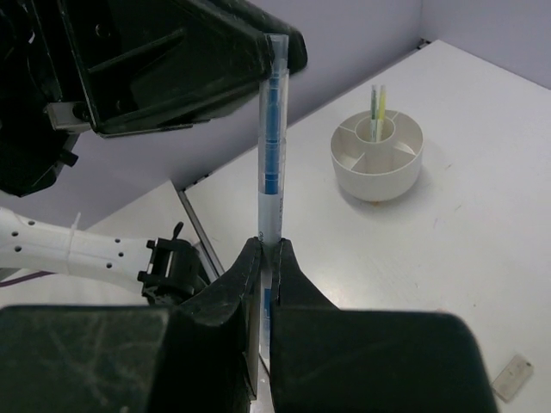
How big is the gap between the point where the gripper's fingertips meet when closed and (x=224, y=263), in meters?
0.47

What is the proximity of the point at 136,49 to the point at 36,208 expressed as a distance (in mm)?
656

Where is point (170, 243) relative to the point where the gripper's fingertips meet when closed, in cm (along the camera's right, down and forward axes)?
(-14.9, 3.6, 31.6)

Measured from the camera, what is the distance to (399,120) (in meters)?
0.57

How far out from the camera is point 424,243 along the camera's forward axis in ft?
1.73

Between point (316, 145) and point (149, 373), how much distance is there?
69.4 centimetres

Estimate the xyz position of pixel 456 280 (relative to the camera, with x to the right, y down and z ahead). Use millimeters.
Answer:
(251, 111, 485)

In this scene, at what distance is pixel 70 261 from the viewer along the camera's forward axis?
0.41 meters

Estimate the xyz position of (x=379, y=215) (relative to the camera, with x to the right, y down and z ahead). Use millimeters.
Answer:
(164, 20, 576)

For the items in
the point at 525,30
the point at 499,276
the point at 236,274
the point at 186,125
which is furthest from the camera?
the point at 525,30

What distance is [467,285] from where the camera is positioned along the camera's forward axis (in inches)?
18.81

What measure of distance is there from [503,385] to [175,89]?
47.9 centimetres

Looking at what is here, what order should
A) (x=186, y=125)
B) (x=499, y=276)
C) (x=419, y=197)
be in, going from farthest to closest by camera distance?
1. (x=419, y=197)
2. (x=499, y=276)
3. (x=186, y=125)

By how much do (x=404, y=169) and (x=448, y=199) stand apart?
0.12 m

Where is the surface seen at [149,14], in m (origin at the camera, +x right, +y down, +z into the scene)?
(-0.049, -0.070, 0.124)

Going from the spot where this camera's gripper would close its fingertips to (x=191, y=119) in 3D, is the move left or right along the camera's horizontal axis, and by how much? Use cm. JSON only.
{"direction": "left", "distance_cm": 3.7}

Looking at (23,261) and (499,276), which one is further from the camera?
(499,276)

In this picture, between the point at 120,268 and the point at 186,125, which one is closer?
the point at 186,125

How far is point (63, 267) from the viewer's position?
1.368ft

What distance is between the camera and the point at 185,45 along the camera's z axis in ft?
0.39

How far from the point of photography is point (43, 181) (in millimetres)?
254

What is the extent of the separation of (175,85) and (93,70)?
0.04 meters

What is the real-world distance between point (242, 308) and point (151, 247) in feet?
1.36

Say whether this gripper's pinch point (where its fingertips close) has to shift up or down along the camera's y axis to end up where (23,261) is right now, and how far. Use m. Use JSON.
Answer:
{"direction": "down", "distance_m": 0.051}

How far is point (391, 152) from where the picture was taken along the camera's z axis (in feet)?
1.76

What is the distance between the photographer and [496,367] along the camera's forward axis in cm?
41.5

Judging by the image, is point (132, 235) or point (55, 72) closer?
point (55, 72)
